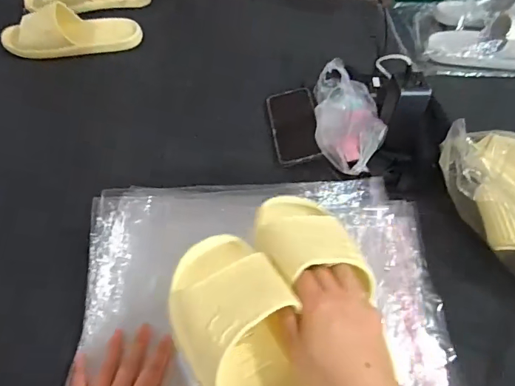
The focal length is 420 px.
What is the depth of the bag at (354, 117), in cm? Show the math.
Edge pixels: (317, 78), (367, 170)
Physical size ~ 15.7 cm
Size in the image = sqrt((367 - 317)**2 + (170 - 78)**2) = 105 px
Distance = focal length * physical size / size in the image = 420 * 15.7 / 105 = 62.8 cm
